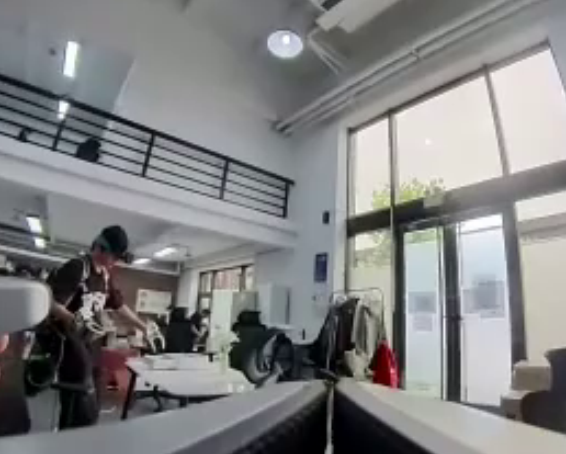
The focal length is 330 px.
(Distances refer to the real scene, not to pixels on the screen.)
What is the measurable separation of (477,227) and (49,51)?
25.384 ft

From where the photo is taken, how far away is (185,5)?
5.135 m

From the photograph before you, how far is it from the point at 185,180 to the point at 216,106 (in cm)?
159.9

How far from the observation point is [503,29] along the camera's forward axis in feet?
10.491

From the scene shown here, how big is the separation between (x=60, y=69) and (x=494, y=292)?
824.6cm

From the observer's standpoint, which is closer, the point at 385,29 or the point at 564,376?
the point at 564,376

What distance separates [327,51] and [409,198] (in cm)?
274.2

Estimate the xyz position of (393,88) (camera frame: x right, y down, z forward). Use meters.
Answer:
(1.625, -2.102, 4.553)

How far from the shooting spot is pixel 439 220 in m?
3.864

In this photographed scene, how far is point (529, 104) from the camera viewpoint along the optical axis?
10.157ft

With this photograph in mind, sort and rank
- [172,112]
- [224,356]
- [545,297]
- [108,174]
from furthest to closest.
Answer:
[172,112], [108,174], [545,297], [224,356]

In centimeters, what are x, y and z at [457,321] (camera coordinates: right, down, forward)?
(202.2, 113.5, 346.2)

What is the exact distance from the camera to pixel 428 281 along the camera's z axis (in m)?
3.873

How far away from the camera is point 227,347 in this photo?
217.2 cm

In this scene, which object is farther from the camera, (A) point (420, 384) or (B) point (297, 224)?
(B) point (297, 224)

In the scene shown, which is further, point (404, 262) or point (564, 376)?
point (404, 262)

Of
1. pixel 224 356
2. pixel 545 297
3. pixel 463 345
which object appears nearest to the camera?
pixel 224 356

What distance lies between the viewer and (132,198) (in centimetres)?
431.8

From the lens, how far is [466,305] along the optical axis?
11.182ft

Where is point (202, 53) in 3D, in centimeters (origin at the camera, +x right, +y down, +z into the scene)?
(-153.1, -313.3, 565.1)

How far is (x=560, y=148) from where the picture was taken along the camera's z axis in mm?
2738

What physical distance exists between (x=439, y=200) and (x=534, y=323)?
6.129 feet

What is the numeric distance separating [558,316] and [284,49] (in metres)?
4.897
